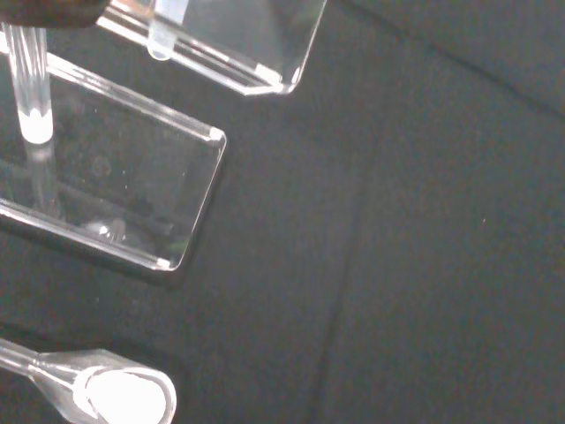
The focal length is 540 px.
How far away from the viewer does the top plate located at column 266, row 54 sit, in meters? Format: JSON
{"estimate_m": 0.151}

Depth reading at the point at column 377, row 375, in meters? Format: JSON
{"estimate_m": 0.337}

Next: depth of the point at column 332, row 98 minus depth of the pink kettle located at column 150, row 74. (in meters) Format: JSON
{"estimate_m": null}

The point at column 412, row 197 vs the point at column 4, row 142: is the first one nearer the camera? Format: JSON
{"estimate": false}

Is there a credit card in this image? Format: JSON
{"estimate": false}

